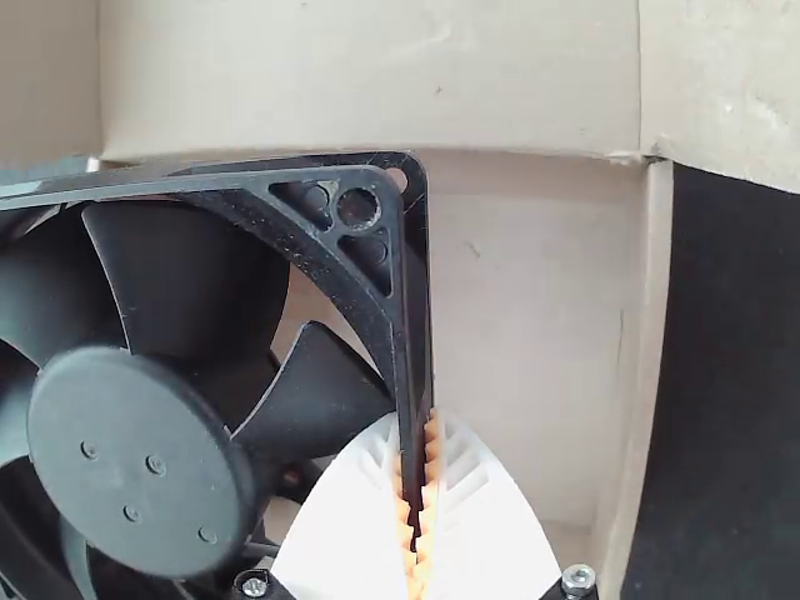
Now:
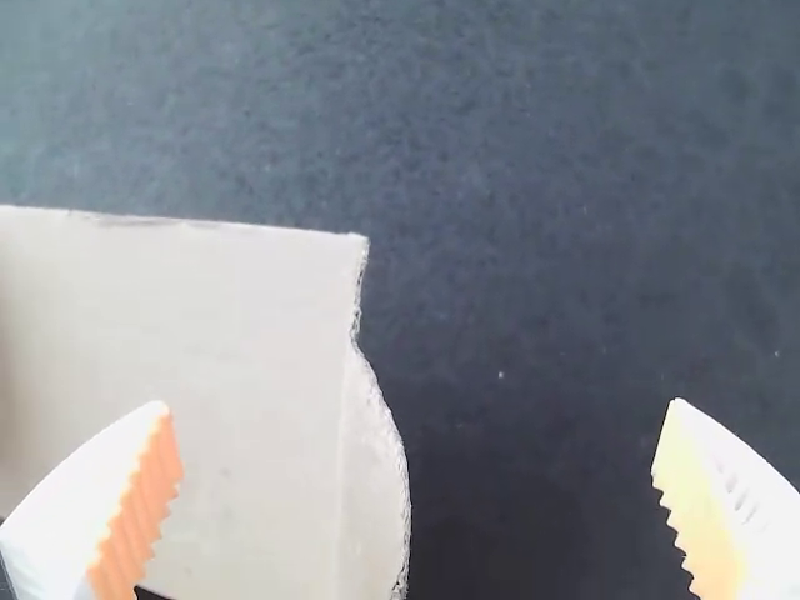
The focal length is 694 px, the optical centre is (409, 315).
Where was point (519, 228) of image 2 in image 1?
out of view
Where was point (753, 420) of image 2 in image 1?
out of view
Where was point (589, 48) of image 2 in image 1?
out of view
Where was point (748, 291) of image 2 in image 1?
out of view
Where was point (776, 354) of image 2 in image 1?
out of view
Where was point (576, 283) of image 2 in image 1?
out of view
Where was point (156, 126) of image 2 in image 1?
out of view
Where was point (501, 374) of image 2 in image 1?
out of view
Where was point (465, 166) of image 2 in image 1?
out of view
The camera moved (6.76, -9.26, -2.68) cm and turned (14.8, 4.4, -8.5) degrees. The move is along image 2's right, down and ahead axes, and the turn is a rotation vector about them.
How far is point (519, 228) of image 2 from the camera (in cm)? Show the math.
Same point in image 1: out of view, so can't triangulate
Depth by eye ~ 30.9 cm
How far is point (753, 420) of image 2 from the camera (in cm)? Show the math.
Same point in image 1: out of view, so can't triangulate
Depth by eye ~ 26.6 cm
